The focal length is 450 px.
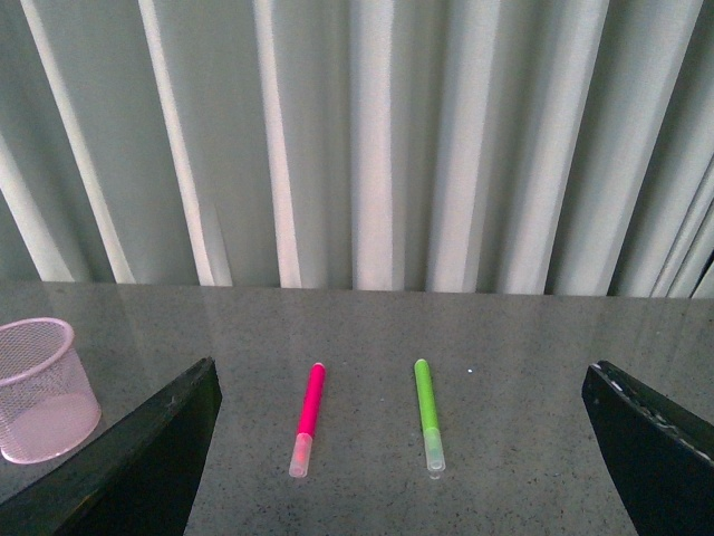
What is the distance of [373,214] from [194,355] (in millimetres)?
288

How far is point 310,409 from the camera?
0.435 m

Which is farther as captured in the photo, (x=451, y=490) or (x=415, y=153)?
(x=415, y=153)

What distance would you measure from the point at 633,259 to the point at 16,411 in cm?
73.5

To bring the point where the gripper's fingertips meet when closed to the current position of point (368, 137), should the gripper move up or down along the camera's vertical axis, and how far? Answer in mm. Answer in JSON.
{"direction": "up", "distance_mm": 189}

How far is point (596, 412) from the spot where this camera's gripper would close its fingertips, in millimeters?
44

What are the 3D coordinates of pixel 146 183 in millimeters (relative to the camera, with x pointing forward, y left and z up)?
(620, 296, 126)

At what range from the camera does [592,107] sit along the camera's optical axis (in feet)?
1.766

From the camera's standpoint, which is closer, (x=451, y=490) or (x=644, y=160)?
(x=451, y=490)

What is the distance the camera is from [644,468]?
0.264 ft

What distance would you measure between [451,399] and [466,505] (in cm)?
11.8

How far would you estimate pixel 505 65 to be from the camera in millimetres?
504

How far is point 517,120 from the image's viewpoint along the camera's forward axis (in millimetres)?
561

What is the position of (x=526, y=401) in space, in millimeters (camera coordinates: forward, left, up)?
(458, -174, -132)

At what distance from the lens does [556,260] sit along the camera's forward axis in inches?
25.55

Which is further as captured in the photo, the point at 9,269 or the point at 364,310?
the point at 9,269

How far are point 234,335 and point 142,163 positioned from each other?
27.1 centimetres

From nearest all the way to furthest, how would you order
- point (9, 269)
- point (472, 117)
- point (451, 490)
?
point (451, 490) < point (472, 117) < point (9, 269)

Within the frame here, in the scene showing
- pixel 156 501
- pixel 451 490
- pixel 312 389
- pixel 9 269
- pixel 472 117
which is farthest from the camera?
pixel 9 269

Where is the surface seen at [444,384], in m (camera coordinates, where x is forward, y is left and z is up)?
(0.480, -0.094, -0.120)

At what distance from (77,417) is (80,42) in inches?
16.21

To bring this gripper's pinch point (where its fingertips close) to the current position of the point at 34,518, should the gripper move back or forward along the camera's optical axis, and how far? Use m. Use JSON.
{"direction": "back", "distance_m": 0.043}

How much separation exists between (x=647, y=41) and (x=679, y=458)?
55.6 cm

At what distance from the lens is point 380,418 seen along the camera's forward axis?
0.439 m

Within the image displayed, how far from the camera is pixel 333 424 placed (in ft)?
1.421

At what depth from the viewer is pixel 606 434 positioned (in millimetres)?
91

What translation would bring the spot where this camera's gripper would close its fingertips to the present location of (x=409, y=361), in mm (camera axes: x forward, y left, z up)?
(415, -53, -79)
